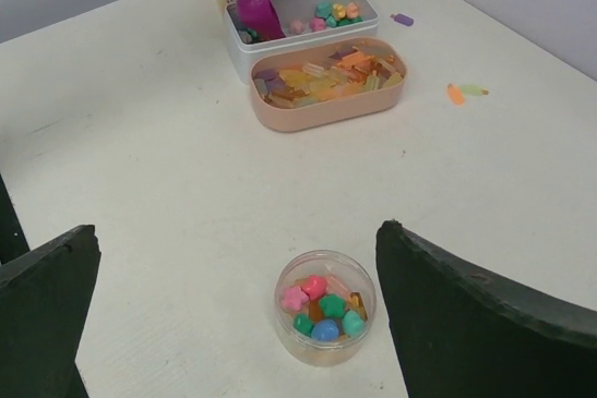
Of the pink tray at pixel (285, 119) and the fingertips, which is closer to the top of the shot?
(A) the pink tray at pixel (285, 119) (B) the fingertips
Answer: A
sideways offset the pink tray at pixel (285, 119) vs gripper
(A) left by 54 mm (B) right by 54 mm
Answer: B
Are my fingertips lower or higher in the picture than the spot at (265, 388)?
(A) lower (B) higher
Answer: B
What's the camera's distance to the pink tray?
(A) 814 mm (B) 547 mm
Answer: B
